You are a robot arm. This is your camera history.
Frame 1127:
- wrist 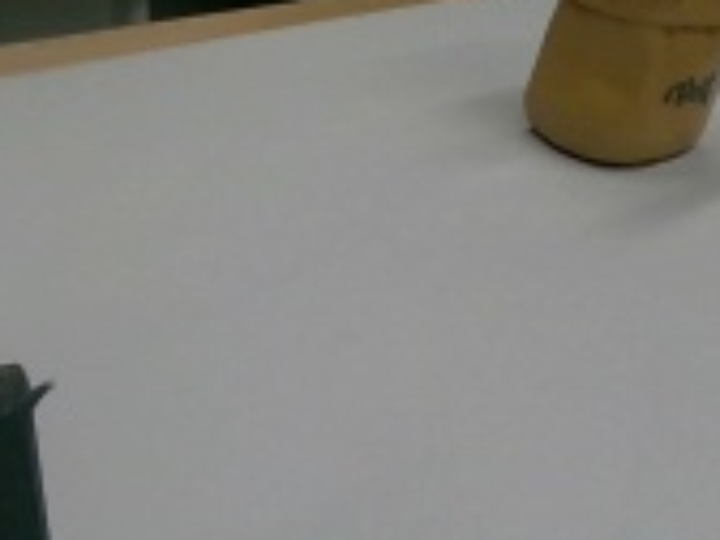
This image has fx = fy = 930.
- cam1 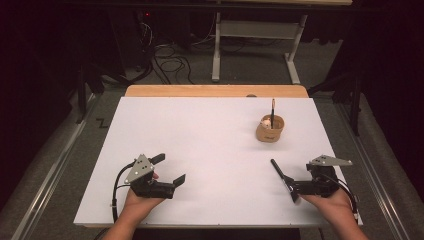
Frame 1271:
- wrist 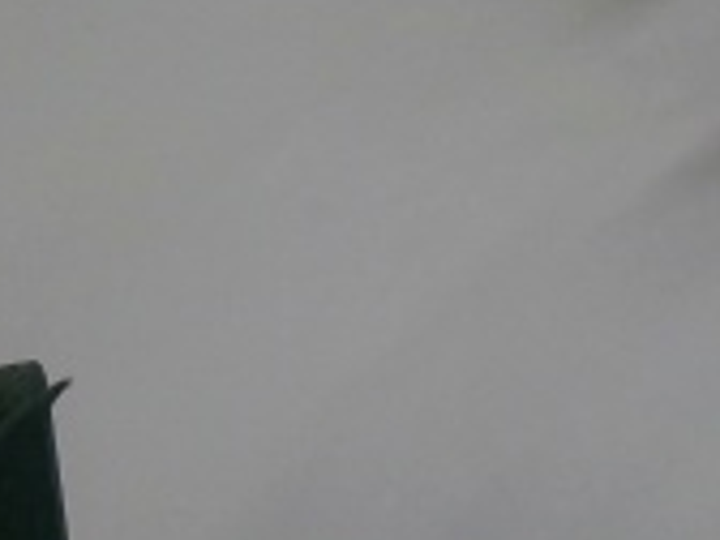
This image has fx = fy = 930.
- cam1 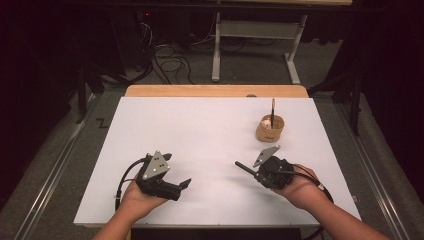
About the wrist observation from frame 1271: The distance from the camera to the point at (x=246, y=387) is 22 cm.
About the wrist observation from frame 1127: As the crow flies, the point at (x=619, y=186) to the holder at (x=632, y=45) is 6 cm.
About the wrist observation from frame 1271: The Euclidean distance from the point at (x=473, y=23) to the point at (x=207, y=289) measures 14 cm.
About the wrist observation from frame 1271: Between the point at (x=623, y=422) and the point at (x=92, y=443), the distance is 12 cm.
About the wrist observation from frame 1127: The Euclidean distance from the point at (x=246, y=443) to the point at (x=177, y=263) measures 9 cm.
